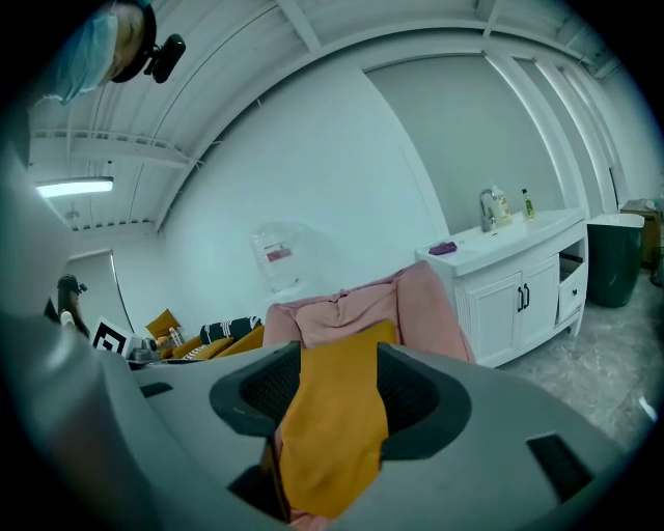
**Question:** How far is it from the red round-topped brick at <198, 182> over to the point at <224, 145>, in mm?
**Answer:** I'd need a view that shows the red round-topped brick, and this one doesn't.

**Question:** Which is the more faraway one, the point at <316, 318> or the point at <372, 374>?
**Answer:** The point at <316, 318> is the farther one.

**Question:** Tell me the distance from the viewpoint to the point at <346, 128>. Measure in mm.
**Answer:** Close to 950 mm.

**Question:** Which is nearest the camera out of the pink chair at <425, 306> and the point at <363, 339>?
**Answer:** The pink chair at <425, 306> is the nearer one.

